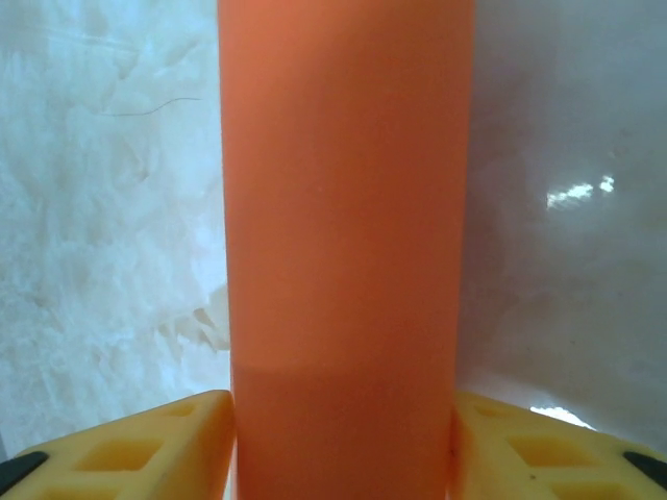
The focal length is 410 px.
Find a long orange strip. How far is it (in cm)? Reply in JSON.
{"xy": [346, 93], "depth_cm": 6.7}
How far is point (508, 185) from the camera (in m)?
0.095
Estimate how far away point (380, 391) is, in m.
0.074
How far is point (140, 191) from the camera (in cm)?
18.9
